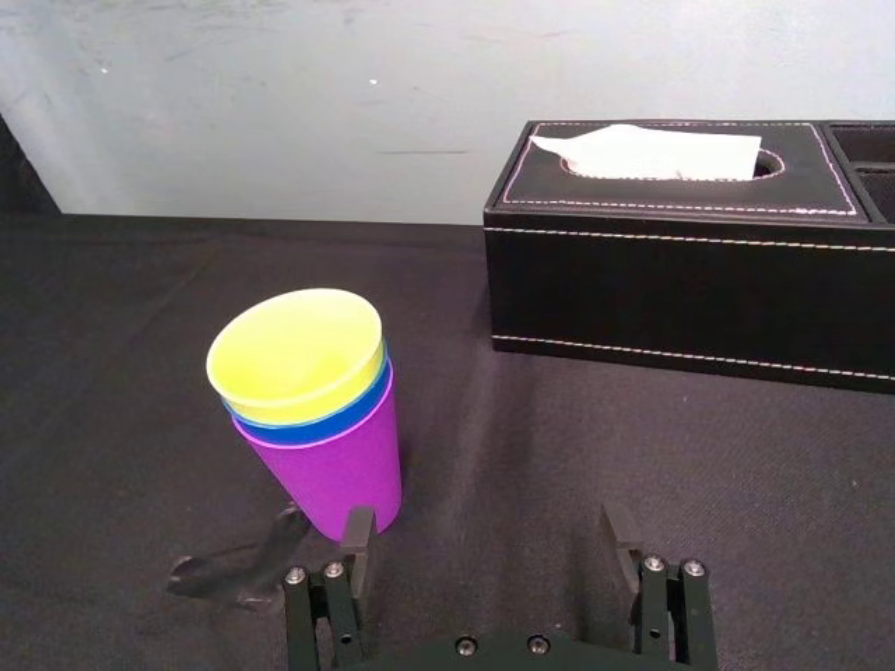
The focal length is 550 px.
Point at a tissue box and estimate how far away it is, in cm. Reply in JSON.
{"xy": [762, 276], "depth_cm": 25.7}
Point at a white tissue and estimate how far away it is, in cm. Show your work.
Location: (613, 153)
Endpoints: (545, 150), (756, 154)
Size in pixels = sqrt((756 - 545)**2 + (154 - 150)**2) = 211 px
Physical size ~ 10.8 cm
Distance from the camera = focal length * physical size / size in pixels = 550 * 10.8 / 211 = 28.2 cm
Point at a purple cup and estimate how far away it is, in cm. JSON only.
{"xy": [346, 471], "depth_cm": 20.9}
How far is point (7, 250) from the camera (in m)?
0.520
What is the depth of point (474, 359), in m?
0.336
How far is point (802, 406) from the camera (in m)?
0.281
